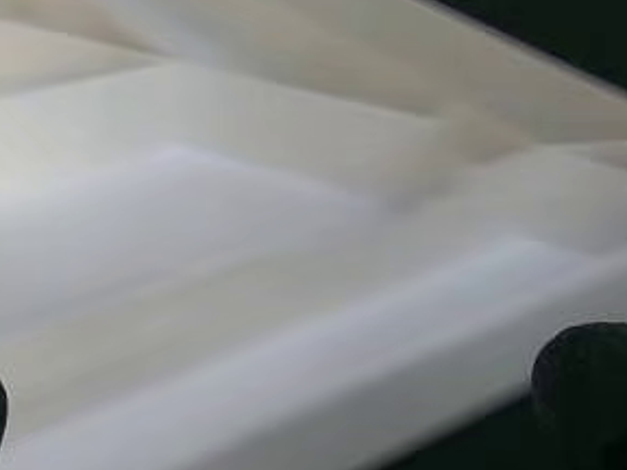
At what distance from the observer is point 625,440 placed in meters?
0.09

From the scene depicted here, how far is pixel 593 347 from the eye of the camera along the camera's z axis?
96 mm

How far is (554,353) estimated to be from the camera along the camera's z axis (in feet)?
0.34

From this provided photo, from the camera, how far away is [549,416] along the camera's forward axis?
10.2cm
